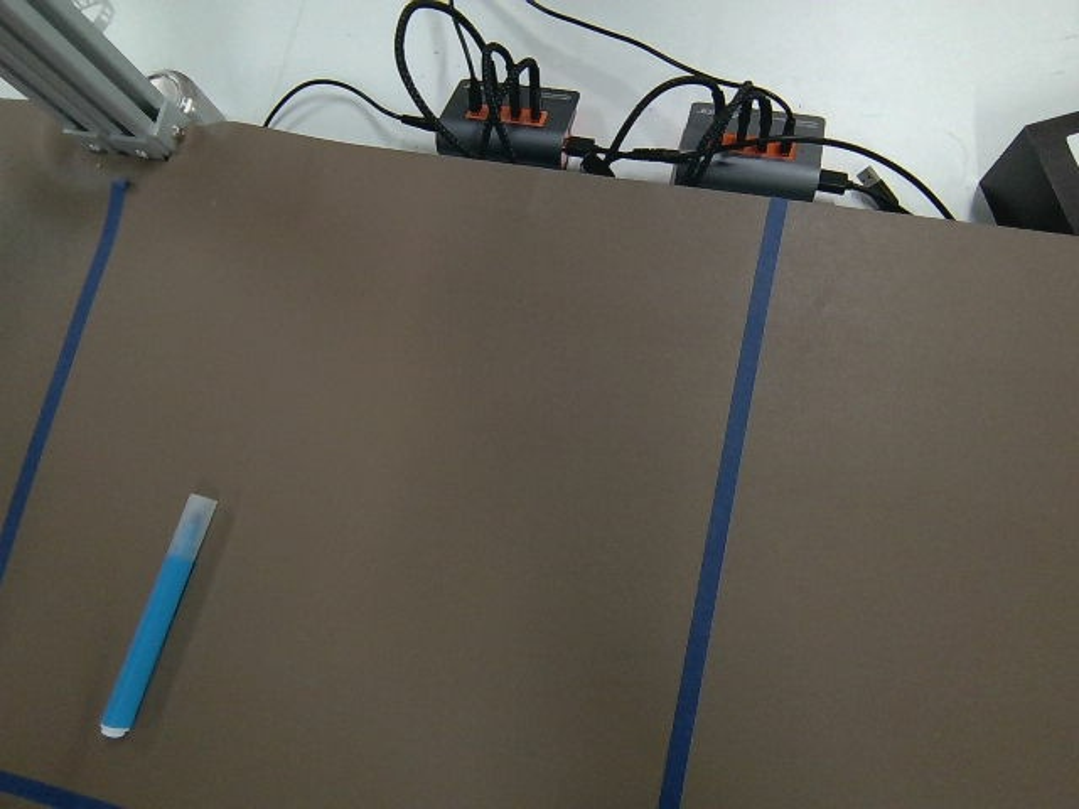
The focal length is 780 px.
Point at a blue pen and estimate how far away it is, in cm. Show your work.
Position in the image: (155, 622)
Endpoints: (111, 736), (203, 497)
Size in the image = sqrt((203 - 111)^2 + (736 - 497)^2) = 256 px
Actual size ≈ 13.2 cm
Depth = focal length * actual size / size in the image = 780 * 13.2 / 256 = 40.2 cm
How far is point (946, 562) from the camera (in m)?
0.388
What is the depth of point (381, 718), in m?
0.405
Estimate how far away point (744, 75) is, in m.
0.578
